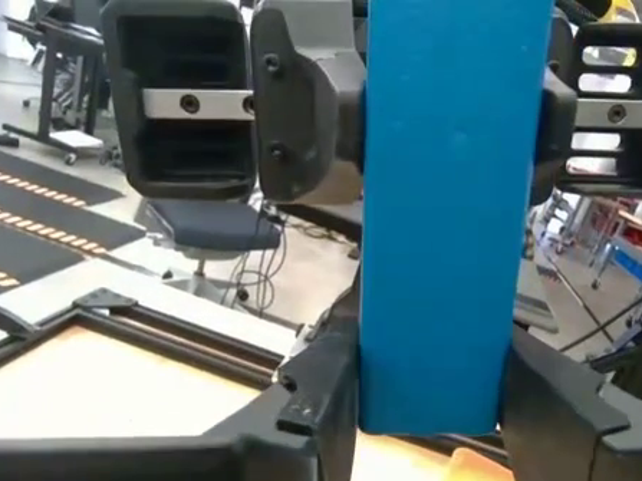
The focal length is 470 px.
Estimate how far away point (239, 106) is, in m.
0.149
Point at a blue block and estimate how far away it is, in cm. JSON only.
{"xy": [458, 50], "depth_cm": 7.7}
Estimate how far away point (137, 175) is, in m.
0.150
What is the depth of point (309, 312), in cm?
247.4
